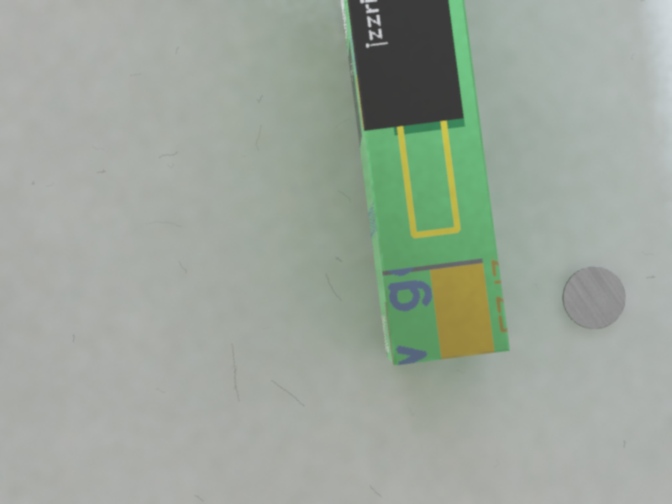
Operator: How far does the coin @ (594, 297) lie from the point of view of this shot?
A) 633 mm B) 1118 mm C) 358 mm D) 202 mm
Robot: A) 633 mm
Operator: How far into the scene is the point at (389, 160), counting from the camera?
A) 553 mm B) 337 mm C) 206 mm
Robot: A) 553 mm
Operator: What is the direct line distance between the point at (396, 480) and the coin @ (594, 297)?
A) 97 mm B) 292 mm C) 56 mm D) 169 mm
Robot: A) 97 mm
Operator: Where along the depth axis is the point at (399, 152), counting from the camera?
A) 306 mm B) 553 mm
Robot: B) 553 mm
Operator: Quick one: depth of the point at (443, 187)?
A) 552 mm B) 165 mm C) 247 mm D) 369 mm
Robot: A) 552 mm
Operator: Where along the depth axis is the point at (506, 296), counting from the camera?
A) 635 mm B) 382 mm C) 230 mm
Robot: A) 635 mm
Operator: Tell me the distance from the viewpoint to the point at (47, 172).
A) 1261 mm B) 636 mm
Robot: B) 636 mm
